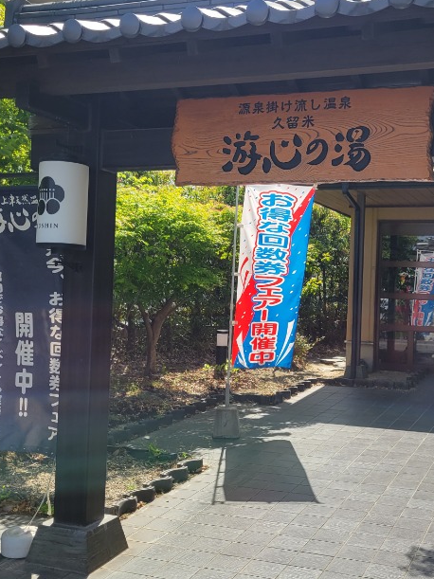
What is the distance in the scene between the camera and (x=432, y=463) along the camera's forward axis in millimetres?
8944

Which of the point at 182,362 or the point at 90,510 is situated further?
the point at 182,362

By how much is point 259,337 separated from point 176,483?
2746 millimetres

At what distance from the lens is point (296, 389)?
544 inches

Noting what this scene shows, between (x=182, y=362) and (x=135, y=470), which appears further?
(x=182, y=362)

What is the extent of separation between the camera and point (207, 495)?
7.68m

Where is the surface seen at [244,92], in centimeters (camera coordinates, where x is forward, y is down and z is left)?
(519, -143, -20)

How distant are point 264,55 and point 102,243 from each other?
7.15ft

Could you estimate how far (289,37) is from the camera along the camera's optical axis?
171 inches

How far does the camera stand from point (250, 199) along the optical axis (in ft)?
33.0

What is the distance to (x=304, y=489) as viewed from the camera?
25.7ft

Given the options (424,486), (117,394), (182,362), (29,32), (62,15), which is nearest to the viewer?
(29,32)

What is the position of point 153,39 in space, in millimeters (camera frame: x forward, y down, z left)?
(4347, -1513, 383)

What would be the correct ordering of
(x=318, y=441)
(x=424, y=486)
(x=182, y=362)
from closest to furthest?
(x=424, y=486)
(x=318, y=441)
(x=182, y=362)

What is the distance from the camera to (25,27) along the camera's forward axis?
461cm

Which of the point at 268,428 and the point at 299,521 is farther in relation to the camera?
the point at 268,428

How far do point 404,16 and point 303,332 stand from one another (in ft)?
52.9

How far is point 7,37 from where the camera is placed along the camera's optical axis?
461 centimetres

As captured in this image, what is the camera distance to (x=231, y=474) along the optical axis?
8438 mm

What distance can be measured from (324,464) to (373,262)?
7.99m

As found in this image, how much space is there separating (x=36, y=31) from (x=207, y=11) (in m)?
1.19

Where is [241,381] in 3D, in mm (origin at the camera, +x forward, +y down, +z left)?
(14500, 1865, -499)

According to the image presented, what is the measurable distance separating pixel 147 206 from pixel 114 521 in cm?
755
